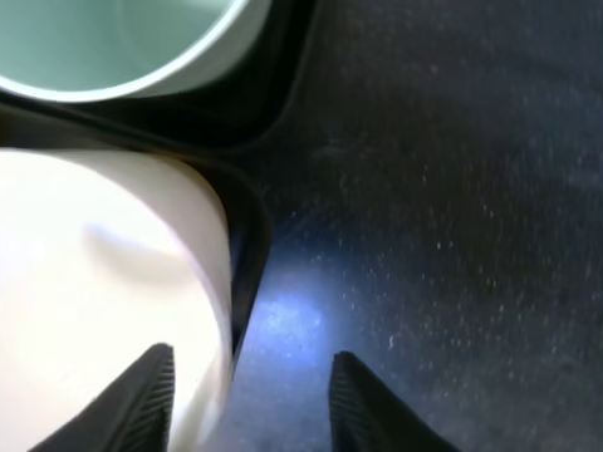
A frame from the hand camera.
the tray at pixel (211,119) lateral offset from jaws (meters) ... left 0.017
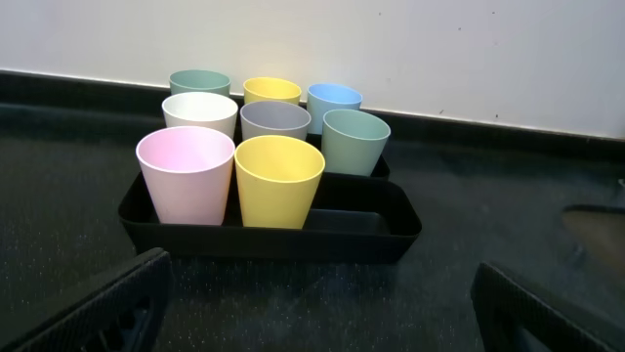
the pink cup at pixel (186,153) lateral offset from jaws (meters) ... left 0.119
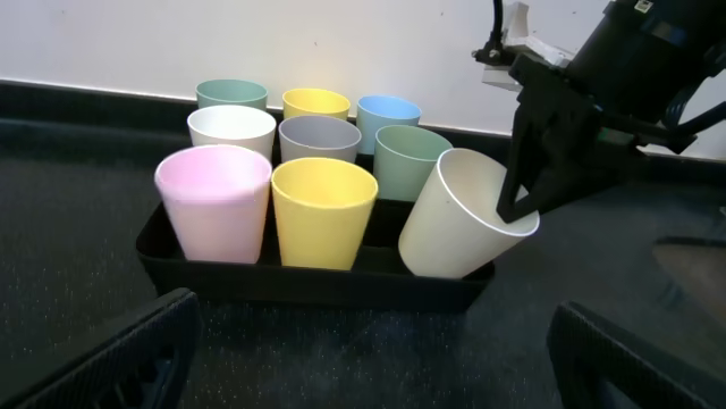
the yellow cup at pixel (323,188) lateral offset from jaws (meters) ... left 0.038
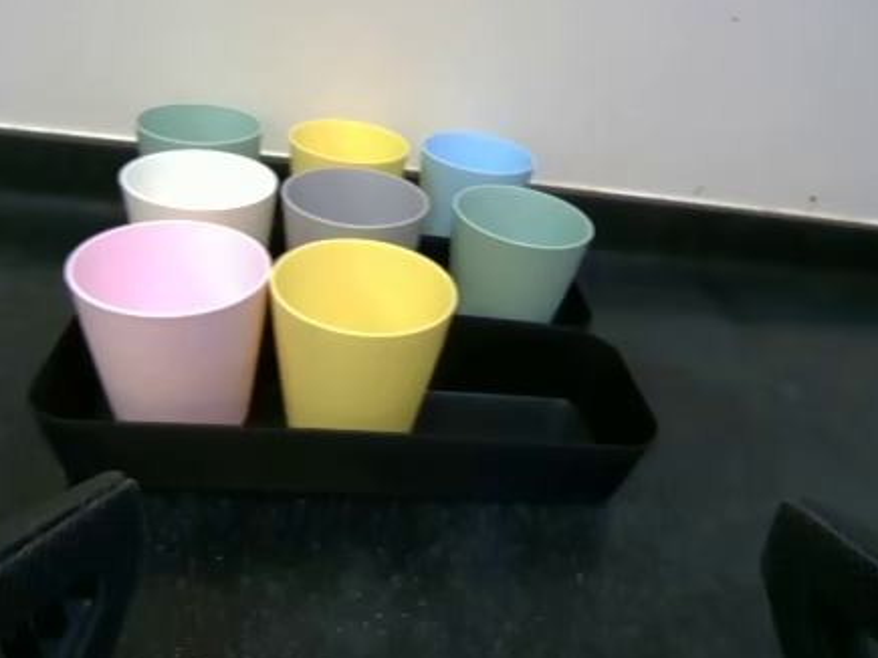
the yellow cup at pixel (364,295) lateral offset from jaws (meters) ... left 0.038
